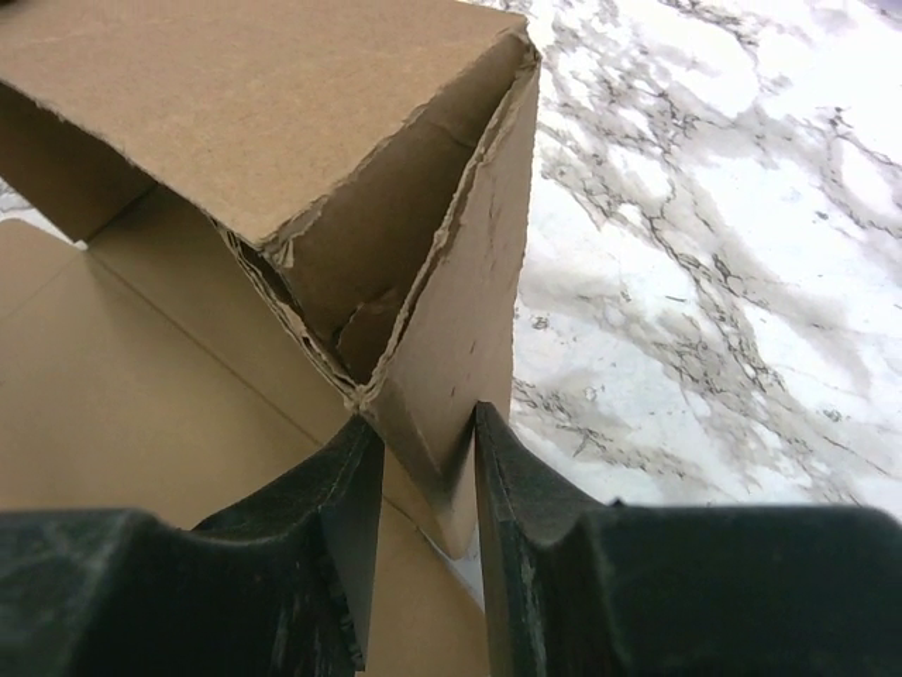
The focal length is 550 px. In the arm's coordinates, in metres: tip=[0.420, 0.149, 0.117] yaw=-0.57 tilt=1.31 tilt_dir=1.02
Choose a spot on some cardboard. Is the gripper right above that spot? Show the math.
Cardboard: pixel (348, 137)
Going straight down, the gripper lands at: (433, 415)
Error right in the picture ~ 0.000 m
Error up in the picture ~ 0.012 m
Picture right, in the arm's axes = (cos(yaw), sin(yaw)) = (cos(-0.57), sin(-0.57)) = (0.842, -0.540)
Picture up, in the arm's axes = (-sin(yaw), cos(yaw)) = (0.540, 0.842)
Move = error right * picture right + error up * picture up = 0.000 * (0.842, -0.540) + 0.012 * (0.540, 0.842) = (0.006, 0.010) m
New position = tip + move = (0.420, 0.149) + (0.006, 0.010) = (0.426, 0.159) m
Distance to move = sqrt(0.006**2 + 0.010**2) = 0.012 m
Lined up (within 0.02 m)? 0.012 < 0.02, so yes
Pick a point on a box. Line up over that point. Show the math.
Box: pixel (289, 179)
Going straight down, the gripper lands at: (433, 415)
Error right in the picture ~ -0.008 m
Error up in the picture ~ 0.003 m
Picture right, in the arm's axes = (cos(yaw), sin(yaw)) = (cos(-0.57), sin(-0.57)) = (0.842, -0.540)
Picture up, in the arm's axes = (-sin(yaw), cos(yaw)) = (0.540, 0.842)
Move = error right * picture right + error up * picture up = -0.008 * (0.842, -0.540) + 0.003 * (0.540, 0.842) = (-0.005, 0.007) m
New position = tip + move = (0.420, 0.149) + (-0.005, 0.007) = (0.415, 0.156) m
Distance to move = sqrt((-0.005)**2 + 0.007**2) = 0.009 m
Lined up to begin with (within 0.02 m)? 0.009 < 0.02, so yes
